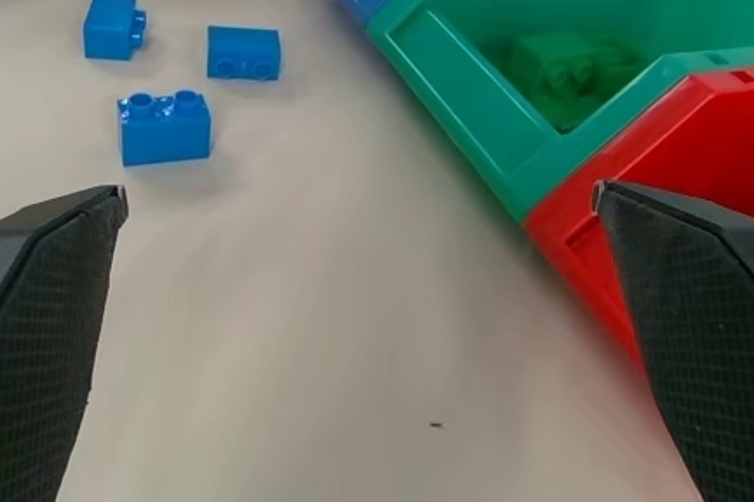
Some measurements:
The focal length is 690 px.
how wide the small blue block near (242, 51) is?
Answer: 2.2 centimetres
How long is the small blue block near (242, 51) in actual size?
(1) 0.8 centimetres
(2) 3.1 centimetres
(3) 1.6 centimetres
Answer: 2
Quick one: depth of the small blue block near (242, 51)?
(1) 29.2 centimetres
(2) 17.6 centimetres
Answer: 1
